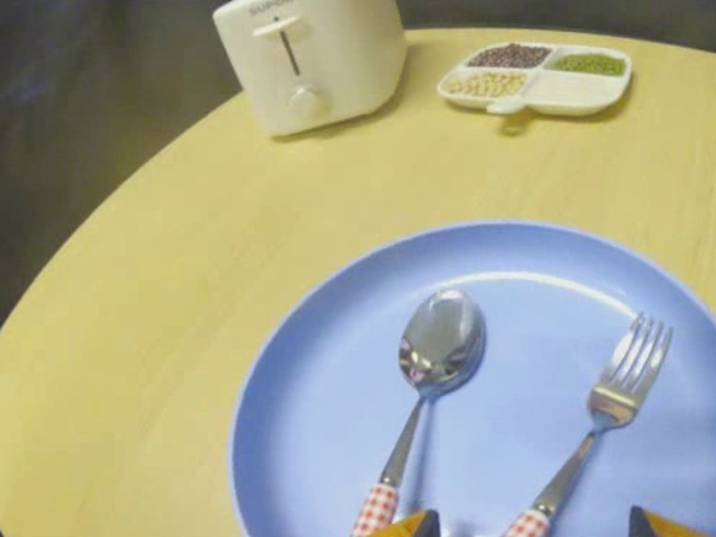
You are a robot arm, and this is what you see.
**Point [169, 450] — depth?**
24.0 centimetres.

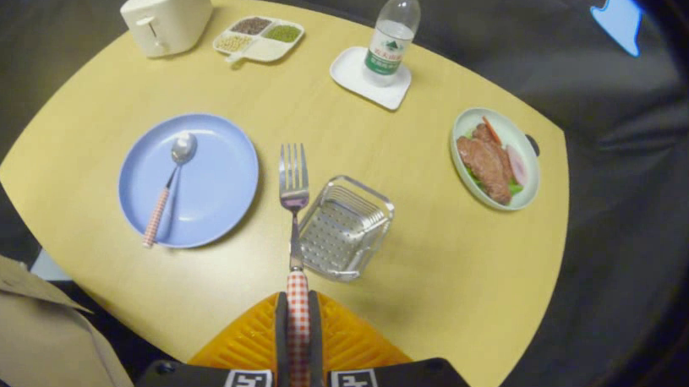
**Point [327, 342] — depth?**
9.7 centimetres.

